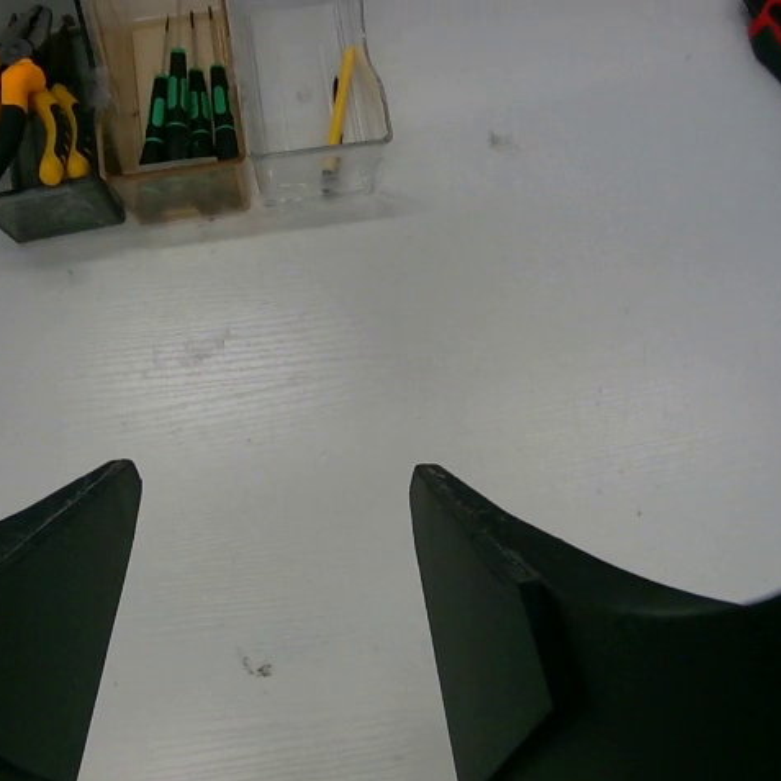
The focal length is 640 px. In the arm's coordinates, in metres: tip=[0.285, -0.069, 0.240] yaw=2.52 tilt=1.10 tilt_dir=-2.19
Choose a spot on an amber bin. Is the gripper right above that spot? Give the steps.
Amber bin: at (180, 180)
Where the gripper would land: (293, 516)
Error right in the image ≈ -0.063 m
Error up in the image ≈ 0.185 m
Image right, in the arm's axes = (cos(yaw), sin(yaw)) = (cos(2.52), sin(2.52)) = (-0.813, 0.582)
Image up, in the arm's axes = (-sin(yaw), cos(yaw)) = (-0.582, -0.813)
Move = error right × image right + error up × image up = -0.063 × (-0.813, 0.582) + 0.185 × (-0.582, -0.813) = (-0.056, -0.187) m
Goal = tip + move = (0.285, -0.069) + (-0.056, -0.187) = (0.229, -0.256) m
Length of the move = √((-0.056)² + (-0.187)²) = 0.195 m
Lined up (within 0.02 m)? 0.195 ≥ 0.02, so no
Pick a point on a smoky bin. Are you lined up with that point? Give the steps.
Smoky bin: at (27, 197)
Where the gripper would land: (293, 516)
Error right in the image ≈ -0.146 m
Error up in the image ≈ 0.170 m
Image right, in the arm's axes = (cos(yaw), sin(yaw)) = (cos(2.52), sin(2.52)) = (-0.813, 0.582)
Image up, in the arm's axes = (-sin(yaw), cos(yaw)) = (-0.582, -0.813)
Move = error right × image right + error up × image up = -0.146 × (-0.813, 0.582) + 0.170 × (-0.582, -0.813) = (0.020, -0.223) m
Goal = tip + move = (0.285, -0.069) + (0.020, -0.223) = (0.305, -0.292) m
Length of the move = √(0.020² + (-0.223)²) = 0.224 m
Lined up (within 0.02 m)? 0.224 ≥ 0.02, so no
